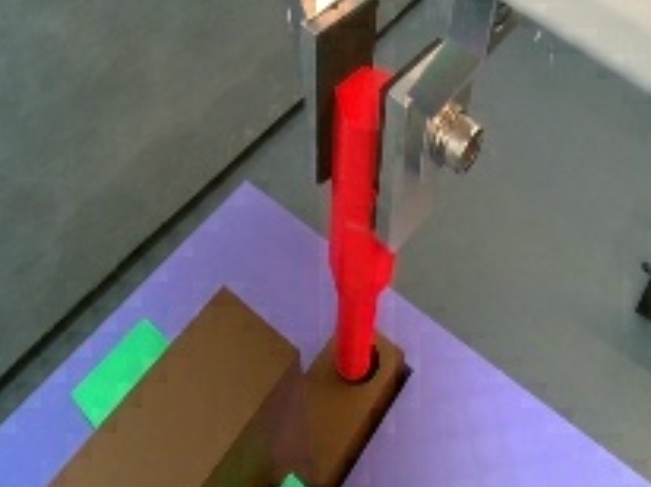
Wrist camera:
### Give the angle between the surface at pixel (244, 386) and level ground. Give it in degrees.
0°

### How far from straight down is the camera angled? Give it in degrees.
46°

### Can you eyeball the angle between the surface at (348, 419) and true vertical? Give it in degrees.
88°

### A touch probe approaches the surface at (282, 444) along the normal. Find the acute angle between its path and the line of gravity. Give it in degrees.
89°

